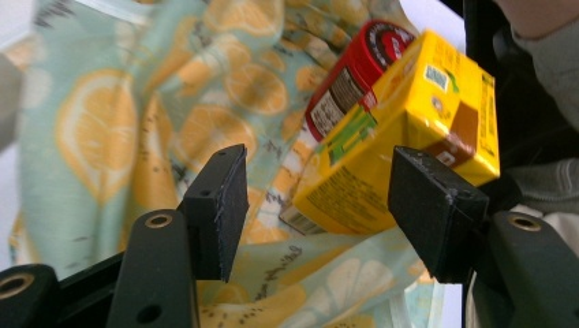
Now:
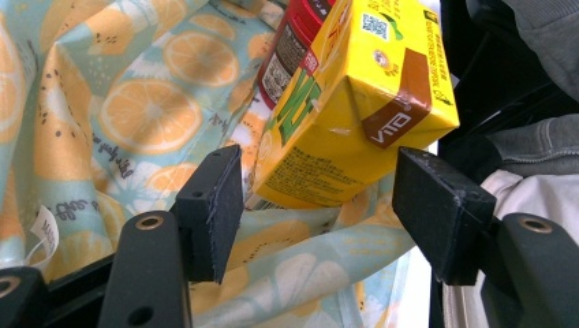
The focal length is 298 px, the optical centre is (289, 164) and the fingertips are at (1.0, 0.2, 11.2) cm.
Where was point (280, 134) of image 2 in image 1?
[329, 157]
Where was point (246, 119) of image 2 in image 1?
[295, 147]
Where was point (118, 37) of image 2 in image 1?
[197, 83]
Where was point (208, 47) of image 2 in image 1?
[261, 77]
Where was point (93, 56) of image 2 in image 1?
[177, 99]
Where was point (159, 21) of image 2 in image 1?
[230, 68]
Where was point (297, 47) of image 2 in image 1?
[353, 89]
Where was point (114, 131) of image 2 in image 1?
[182, 152]
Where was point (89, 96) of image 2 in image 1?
[170, 132]
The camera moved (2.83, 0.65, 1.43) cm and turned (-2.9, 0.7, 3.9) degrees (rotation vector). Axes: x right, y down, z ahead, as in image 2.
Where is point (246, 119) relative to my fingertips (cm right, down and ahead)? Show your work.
Match in image 1: (295, 147)
Lens distortion: small
Corrected for the turn = (295, 147) rotated by (2.9, -0.7, -3.9) degrees = (290, 132)
Disparity in x = 290 - 246 = 44 px
Pixels from centre = 290 - 289 = 1 px
Depth = (focal length * move right - pixels from centre * move ahead) / disparity = (298 * 2.83 - 1 * 1.43) / 44 = (843.34 - 1.43) / 44 = 841.91 / 44 = 19.1 cm
Right of the camera = (x - centre x) * depth / focal length = (246 - 289) * 19.1 / 298 = -2.8 cm
Down from the camera = (y - centre y) * depth / focal length = (119 - 164) * 19.1 / 298 = -2.9 cm
Offset = (right, down, depth) - fingertips = (-2.8, -2.9, 19.1) - (1.0, 0.2, 11.2) = (-3.8, -3.1, 7.9) cm
Between the fingers? no
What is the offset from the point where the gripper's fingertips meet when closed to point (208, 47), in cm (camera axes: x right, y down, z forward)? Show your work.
Match in image 1: (261, 77)
Lens distortion: small
Corrected for the turn = (261, 77) rotated by (2.9, -0.7, -3.9) degrees = (250, 63)
Disparity in x = 250 - 208 = 42 px
Pixels from centre = 250 - 289 = -39 px
Depth = (focal length * move right - pixels from centre * move ahead) / disparity = (298 * 2.83 - (-39) * 1.43) / 42 = (843.34 - (-55.77)) / 42 = 899.11 / 42 = 21.4 cm
Right of the camera = (x - centre x) * depth / focal length = (208 - 289) * 21.4 / 298 = -5.8 cm
Down from the camera = (y - centre y) * depth / focal length = (47 - 164) * 21.4 / 298 = -8.4 cm
Offset = (right, down, depth) - fingertips = (-5.8, -8.4, 21.4) - (1.0, 0.2, 11.2) = (-6.8, -8.6, 10.2) cm
Between the fingers? no
